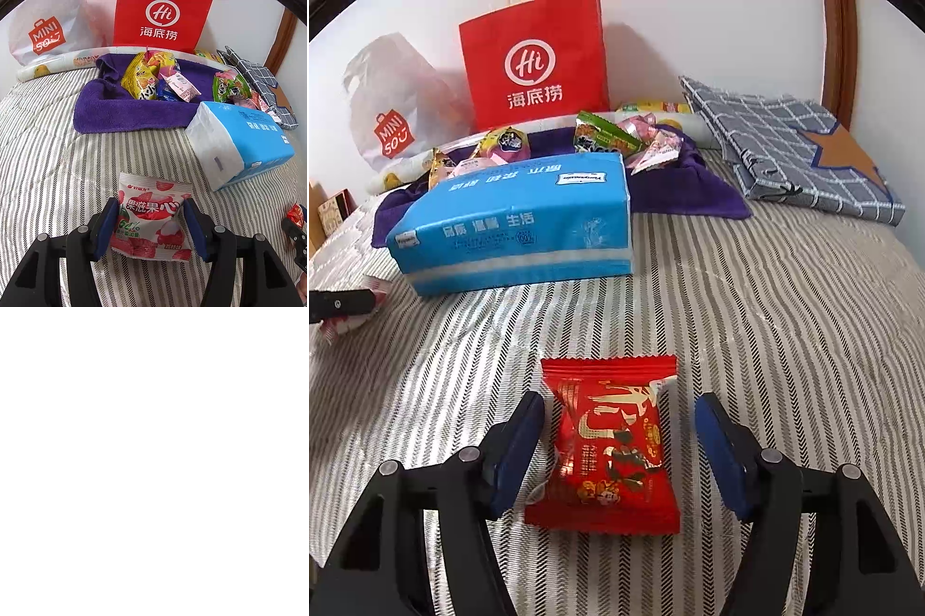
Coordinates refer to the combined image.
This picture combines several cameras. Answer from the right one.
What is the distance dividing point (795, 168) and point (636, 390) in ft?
0.984

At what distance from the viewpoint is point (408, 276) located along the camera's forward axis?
162mm

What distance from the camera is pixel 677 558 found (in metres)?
0.077

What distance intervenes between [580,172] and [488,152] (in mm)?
207

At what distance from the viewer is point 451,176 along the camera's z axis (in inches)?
9.37

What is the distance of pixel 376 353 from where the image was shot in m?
0.146

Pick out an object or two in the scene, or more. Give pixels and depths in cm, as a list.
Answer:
- red snack packet (609, 445): 9.5 cm
- striped bedcover (804, 332): 14.3 cm

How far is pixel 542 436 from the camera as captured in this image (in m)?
0.113

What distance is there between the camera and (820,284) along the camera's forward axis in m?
0.171

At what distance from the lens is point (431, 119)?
353 millimetres

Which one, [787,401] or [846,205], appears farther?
[846,205]

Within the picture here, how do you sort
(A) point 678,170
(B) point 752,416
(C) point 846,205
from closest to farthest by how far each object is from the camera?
(B) point 752,416 → (A) point 678,170 → (C) point 846,205

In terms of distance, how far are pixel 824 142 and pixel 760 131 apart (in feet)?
0.377

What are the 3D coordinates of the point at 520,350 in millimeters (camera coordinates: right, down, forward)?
(-50, 22, 144)

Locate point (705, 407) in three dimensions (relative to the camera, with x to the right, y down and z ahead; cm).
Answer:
(3.3, 3.7, 10.1)

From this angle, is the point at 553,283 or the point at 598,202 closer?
the point at 598,202

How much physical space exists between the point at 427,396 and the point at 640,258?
0.511 feet

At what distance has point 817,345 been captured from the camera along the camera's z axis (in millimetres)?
135
